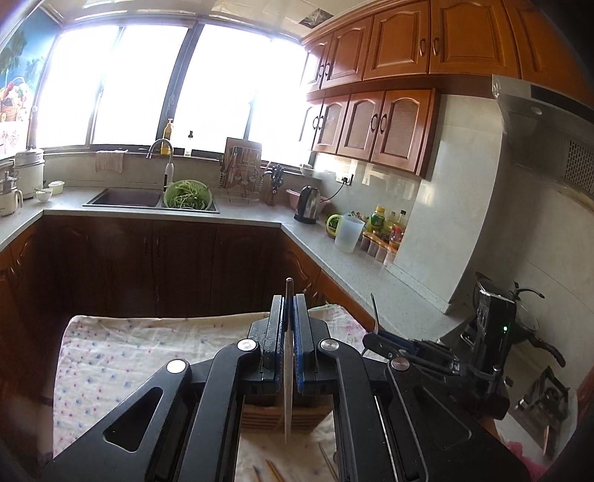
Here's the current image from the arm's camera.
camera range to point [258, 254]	1.36 m
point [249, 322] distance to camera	0.56 m
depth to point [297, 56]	1.56 m
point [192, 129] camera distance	1.52 m
